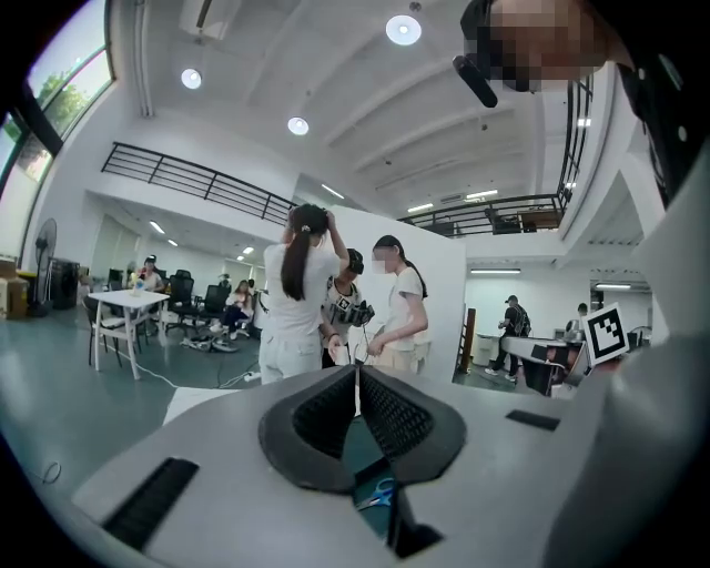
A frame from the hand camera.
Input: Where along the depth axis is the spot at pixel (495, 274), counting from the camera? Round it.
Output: 11 ft
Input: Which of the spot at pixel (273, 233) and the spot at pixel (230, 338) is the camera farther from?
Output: the spot at pixel (273, 233)
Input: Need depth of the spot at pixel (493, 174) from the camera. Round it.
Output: 14 ft
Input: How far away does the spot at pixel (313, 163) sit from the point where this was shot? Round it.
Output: 15 ft
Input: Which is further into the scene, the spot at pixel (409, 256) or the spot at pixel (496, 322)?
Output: the spot at pixel (496, 322)
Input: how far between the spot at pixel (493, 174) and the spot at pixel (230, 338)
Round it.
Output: 29 ft
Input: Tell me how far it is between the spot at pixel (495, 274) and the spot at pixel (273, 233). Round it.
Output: 19 ft
